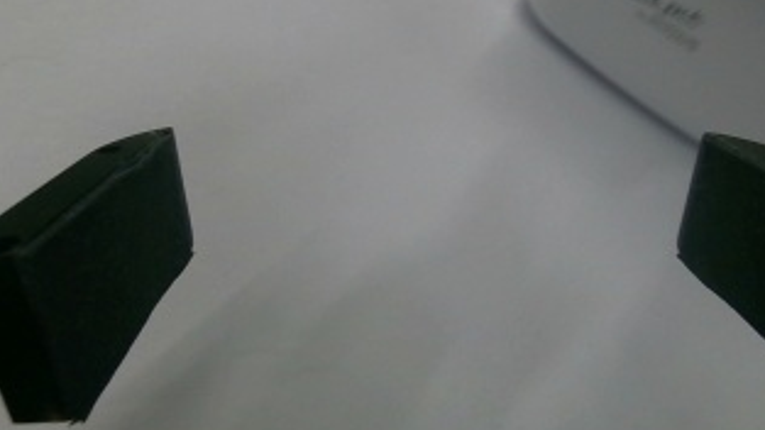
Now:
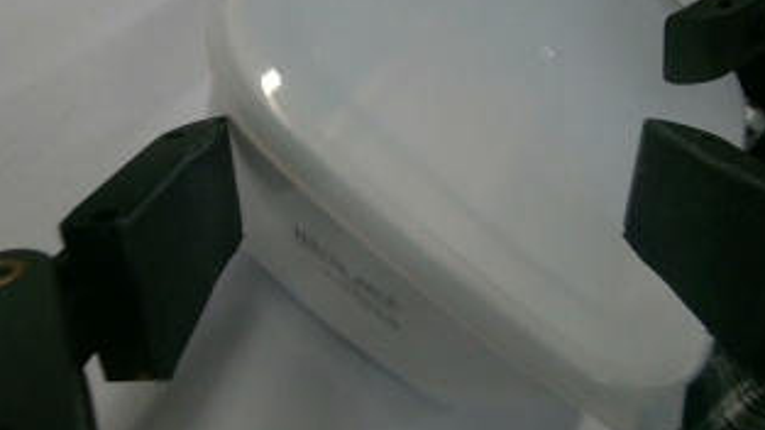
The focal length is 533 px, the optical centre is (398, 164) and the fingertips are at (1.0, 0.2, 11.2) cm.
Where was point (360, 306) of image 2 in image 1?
[661, 38]
